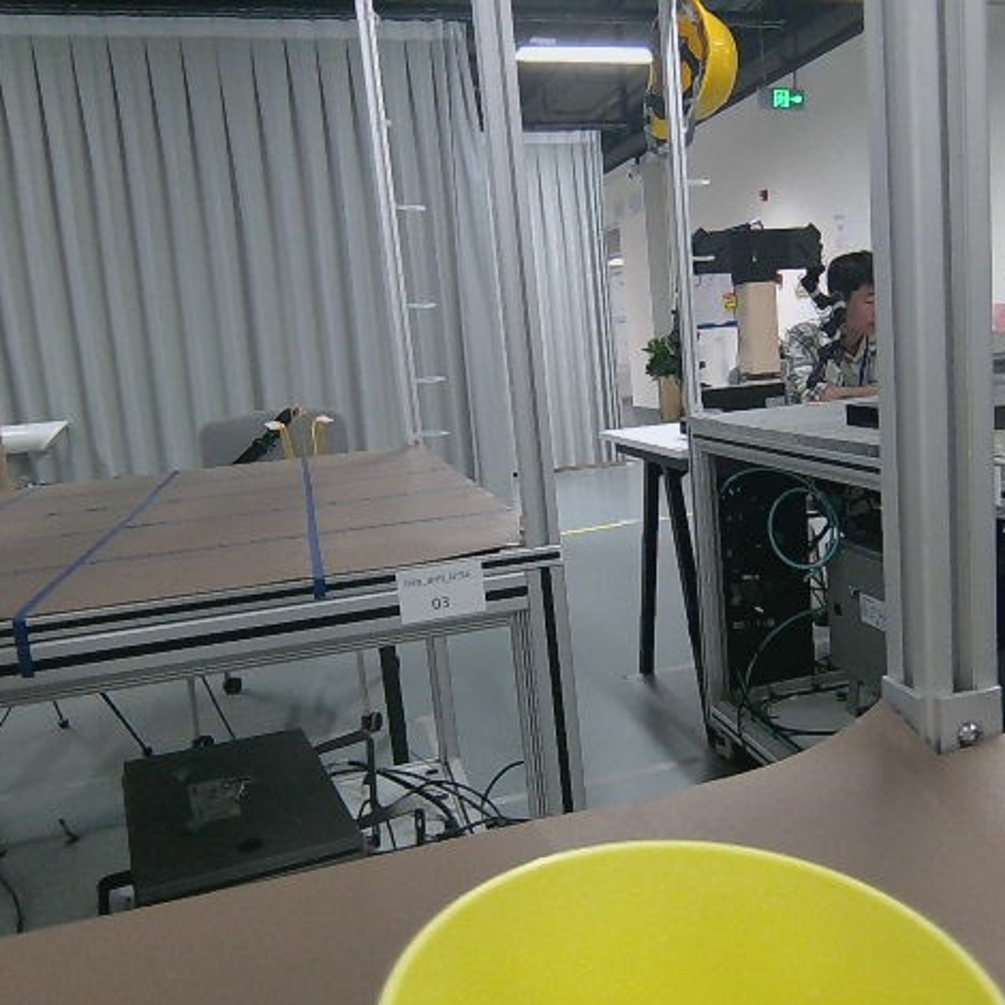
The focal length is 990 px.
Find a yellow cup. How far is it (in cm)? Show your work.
Position in the image: (638, 931)
Opposite edges: (420, 933), (944, 933)
Span in pixels = 944 − 420 = 524 px
True span ≈ 9.7 cm
Distance = focal length × true span ÷ span in pixels = 990 × 9.7 ÷ 524 = 18.3 cm
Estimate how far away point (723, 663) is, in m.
2.363
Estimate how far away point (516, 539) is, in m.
0.983
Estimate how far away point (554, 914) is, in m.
0.194
